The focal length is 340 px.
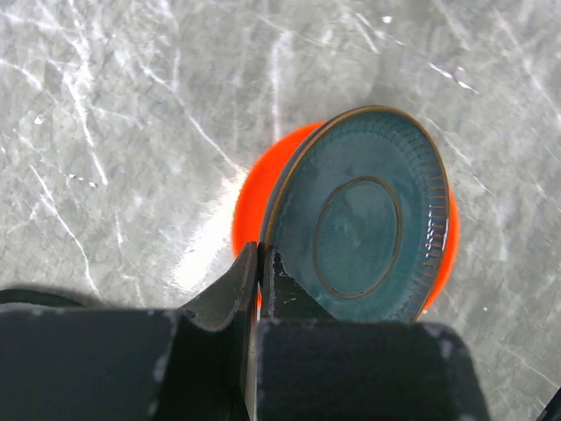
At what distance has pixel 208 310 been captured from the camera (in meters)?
0.079

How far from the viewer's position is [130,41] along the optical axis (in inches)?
9.45

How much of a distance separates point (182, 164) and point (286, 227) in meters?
0.121

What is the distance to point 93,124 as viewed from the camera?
0.245 m

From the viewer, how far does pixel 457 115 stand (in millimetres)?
239

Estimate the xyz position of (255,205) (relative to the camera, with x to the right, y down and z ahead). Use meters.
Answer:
(-0.016, -0.005, 0.229)

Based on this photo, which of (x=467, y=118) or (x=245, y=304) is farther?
(x=467, y=118)

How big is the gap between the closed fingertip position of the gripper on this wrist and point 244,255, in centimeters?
2.4

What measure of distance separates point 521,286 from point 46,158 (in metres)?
0.360

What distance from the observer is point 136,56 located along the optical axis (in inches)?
9.48

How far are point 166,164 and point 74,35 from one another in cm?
11.1

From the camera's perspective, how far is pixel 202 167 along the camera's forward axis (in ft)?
0.807

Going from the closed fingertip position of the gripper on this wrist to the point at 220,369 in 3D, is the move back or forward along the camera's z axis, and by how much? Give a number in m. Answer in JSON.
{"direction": "back", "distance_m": 0.097}

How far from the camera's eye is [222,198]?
247 millimetres

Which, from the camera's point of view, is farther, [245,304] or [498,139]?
[498,139]

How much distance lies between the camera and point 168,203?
0.815ft

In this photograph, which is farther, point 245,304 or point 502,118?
point 502,118

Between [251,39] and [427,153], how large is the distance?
143 millimetres

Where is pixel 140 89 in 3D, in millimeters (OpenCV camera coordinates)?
(-99, -87, 243)

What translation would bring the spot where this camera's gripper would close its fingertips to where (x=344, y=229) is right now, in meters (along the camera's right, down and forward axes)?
(0.041, -0.009, 0.036)

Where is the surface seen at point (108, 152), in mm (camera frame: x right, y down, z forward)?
(-124, -44, 246)

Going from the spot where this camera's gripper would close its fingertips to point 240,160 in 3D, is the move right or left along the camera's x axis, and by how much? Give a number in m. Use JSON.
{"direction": "left", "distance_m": 0.022}

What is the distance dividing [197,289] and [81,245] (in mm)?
92

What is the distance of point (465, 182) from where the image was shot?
0.242m

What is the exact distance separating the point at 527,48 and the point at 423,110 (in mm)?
81
